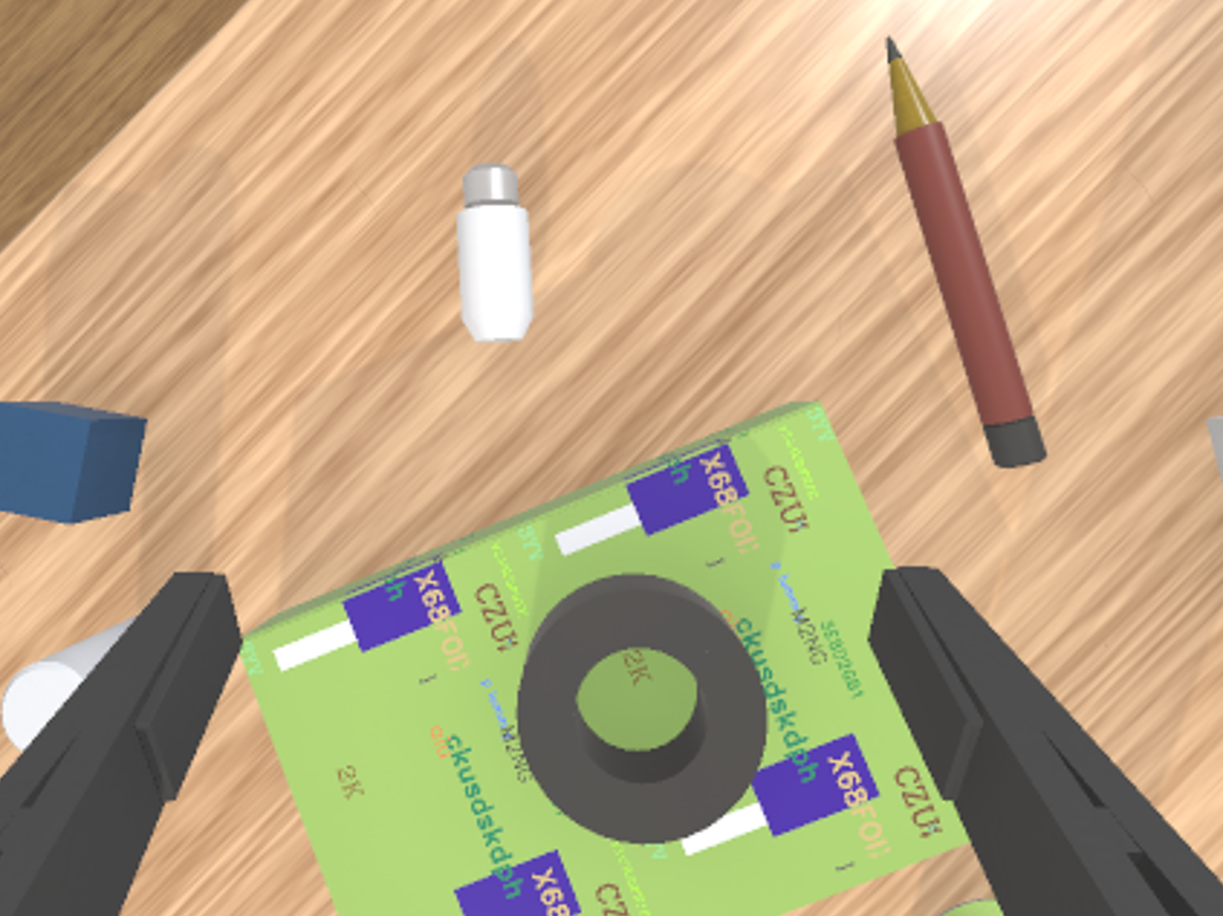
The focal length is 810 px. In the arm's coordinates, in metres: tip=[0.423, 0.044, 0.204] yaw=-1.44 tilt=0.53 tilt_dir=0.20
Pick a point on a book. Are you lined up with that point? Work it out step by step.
Book: at (461, 625)
Spot straight below the gripper: (571, 478)
Gap right in the picture ≈ -0.029 m
Gap up in the picture ≈ -0.038 m
Picture right, in the arm's axes = (cos(yaw), sin(yaw)) = (cos(-1.44), sin(-1.44)) = (0.130, -0.991)
Picture up, in the arm's axes = (-sin(yaw), cos(yaw)) = (0.991, 0.130)
Move = gap right × picture right + gap up × picture up = -0.029 × (0.130, -0.991) + (-0.038) × (0.991, 0.130) = (-0.041, 0.024) m
Target = tip + move = (0.423, 0.044) + (-0.041, 0.024) = (0.382, 0.068) m
Distance to move = √((-0.041)² + 0.024²) = 0.048 m
Lined up (within 0.02 m)? 0.048 ≥ 0.02, so no
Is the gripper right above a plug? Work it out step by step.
Plug: at (495, 255)
Spot straight below the gripper: (571, 478)
Gap right in the picture ≈ -0.021 m
Gap up in the picture ≈ 0.065 m
Picture right, in the arm's axes = (cos(yaw), sin(yaw)) = (cos(-1.44), sin(-1.44)) = (0.130, -0.991)
Picture up, in the arm's axes = (-sin(yaw), cos(yaw)) = (0.991, 0.130)
Move = gap right × picture right + gap up × picture up = -0.021 × (0.130, -0.991) + 0.065 × (0.991, 0.130) = (0.062, 0.029) m
Target = tip + move = (0.423, 0.044) + (0.062, 0.029) = (0.485, 0.073) m
Distance to move = √(0.062² + 0.029²) = 0.068 m
Lined up (within 0.02 m)? 0.068 ≥ 0.02, so no
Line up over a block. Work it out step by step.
Block: at (59, 460)
Spot straight below the gripper: (571, 478)
Gap right in the picture ≈ -0.144 m
Gap up in the picture ≈ 0.008 m
Picture right, in the arm's axes = (cos(yaw), sin(yaw)) = (cos(-1.44), sin(-1.44)) = (0.130, -0.991)
Picture up, in the arm's axes = (-sin(yaw), cos(yaw)) = (0.991, 0.130)
Move = gap right × picture right + gap up × picture up = -0.144 × (0.130, -0.991) + 0.008 × (0.991, 0.130) = (-0.011, 0.144) m
Target = tip + move = (0.423, 0.044) + (-0.011, 0.144) = (0.412, 0.188) m
Distance to move = √((-0.011)² + 0.144²) = 0.144 m
Lined up already (within 0.02 m)? 0.144 ≥ 0.02, so no
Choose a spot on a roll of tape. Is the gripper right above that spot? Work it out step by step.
Roll of tape: at (672, 770)
Spot straight below the gripper: (571, 478)
Gap right in the picture ≈ 0.025 m
Gap up in the picture ≈ -0.067 m
Picture right, in the arm's axes = (cos(yaw), sin(yaw)) = (cos(-1.44), sin(-1.44)) = (0.130, -0.991)
Picture up, in the arm's axes = (-sin(yaw), cos(yaw)) = (0.991, 0.130)
Move = gap right × picture right + gap up × picture up = 0.025 × (0.130, -0.991) + (-0.067) × (0.991, 0.130) = (-0.063, -0.033) m
Target = tip + move = (0.423, 0.044) + (-0.063, -0.033) = (0.360, 0.011) m
Distance to move = √((-0.063)² + (-0.033)²) = 0.071 m
Lined up (within 0.02 m)? 0.071 ≥ 0.02, so no
